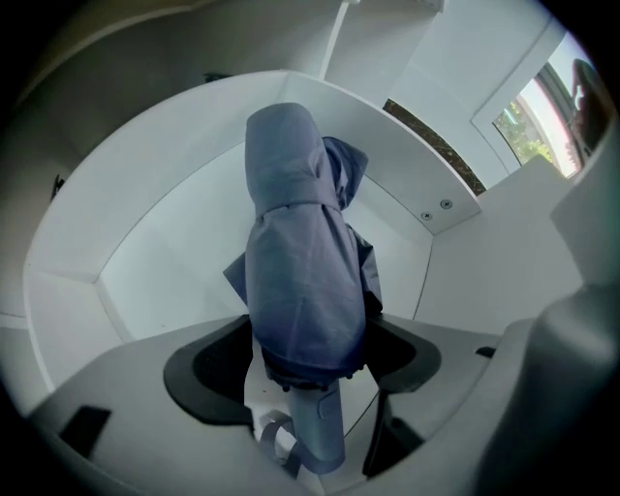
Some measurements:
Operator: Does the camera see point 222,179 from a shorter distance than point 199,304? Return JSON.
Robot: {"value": false}
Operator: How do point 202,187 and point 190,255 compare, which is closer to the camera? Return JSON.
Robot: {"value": "point 190,255"}
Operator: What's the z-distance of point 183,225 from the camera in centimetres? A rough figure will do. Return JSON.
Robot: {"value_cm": 23}
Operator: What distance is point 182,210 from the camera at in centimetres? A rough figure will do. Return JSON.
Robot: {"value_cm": 24}
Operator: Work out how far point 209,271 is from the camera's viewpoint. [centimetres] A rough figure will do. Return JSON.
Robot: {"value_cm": 22}
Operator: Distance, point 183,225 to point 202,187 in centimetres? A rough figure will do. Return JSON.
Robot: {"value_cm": 10}
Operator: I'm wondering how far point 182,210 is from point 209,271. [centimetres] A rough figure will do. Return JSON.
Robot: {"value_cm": 15}
